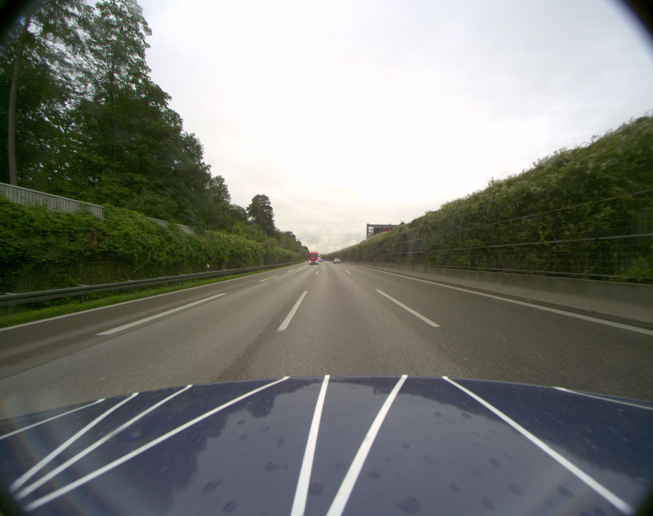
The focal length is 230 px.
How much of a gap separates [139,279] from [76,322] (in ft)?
24.6

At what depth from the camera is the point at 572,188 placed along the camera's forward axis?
22.0 ft

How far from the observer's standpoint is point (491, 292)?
906 cm

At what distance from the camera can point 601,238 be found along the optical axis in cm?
613

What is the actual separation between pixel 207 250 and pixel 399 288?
53.6 ft

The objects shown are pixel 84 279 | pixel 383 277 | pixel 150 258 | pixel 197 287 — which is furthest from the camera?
pixel 383 277

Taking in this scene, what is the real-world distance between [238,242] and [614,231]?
27.6 metres

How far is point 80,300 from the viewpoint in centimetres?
869

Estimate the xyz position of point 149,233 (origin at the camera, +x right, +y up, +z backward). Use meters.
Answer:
(-10.46, 1.57, -13.47)

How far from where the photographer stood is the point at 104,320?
696 centimetres

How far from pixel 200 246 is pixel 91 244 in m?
8.40

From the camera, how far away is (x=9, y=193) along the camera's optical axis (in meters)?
8.14

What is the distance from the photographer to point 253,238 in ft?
118

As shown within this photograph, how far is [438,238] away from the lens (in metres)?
15.2

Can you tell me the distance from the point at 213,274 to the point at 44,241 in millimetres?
9838

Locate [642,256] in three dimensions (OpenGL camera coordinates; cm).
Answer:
(742, 11, -541)

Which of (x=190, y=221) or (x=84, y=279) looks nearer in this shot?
(x=84, y=279)

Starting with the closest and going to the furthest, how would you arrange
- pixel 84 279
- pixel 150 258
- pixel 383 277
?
1. pixel 84 279
2. pixel 150 258
3. pixel 383 277

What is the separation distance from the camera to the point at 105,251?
10640 mm

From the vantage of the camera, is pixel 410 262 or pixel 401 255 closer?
pixel 410 262

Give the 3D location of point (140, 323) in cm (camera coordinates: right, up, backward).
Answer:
(-530, -178, -649)

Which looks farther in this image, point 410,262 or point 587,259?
point 410,262

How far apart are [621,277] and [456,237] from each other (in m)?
7.57
